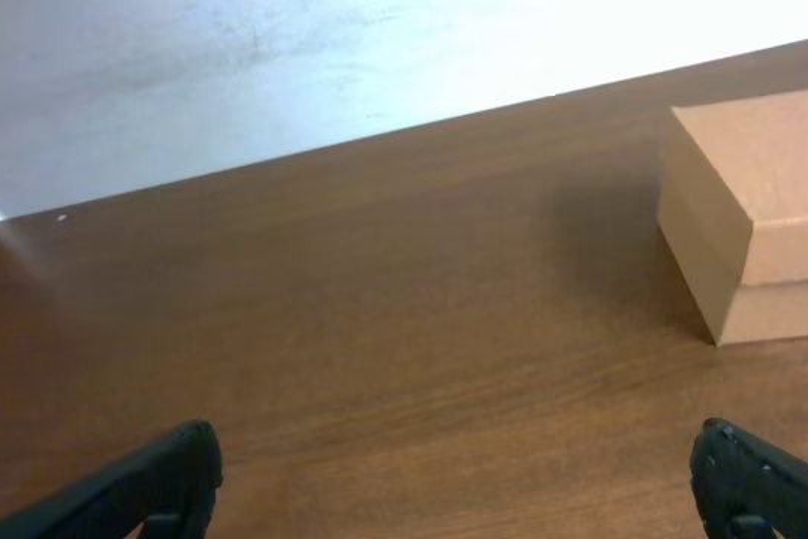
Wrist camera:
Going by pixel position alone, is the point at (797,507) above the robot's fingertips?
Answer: No.
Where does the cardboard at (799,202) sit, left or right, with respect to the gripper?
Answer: Right.
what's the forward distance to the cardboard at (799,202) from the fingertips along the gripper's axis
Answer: Around 16.7 cm.
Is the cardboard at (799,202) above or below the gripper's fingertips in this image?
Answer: Above.
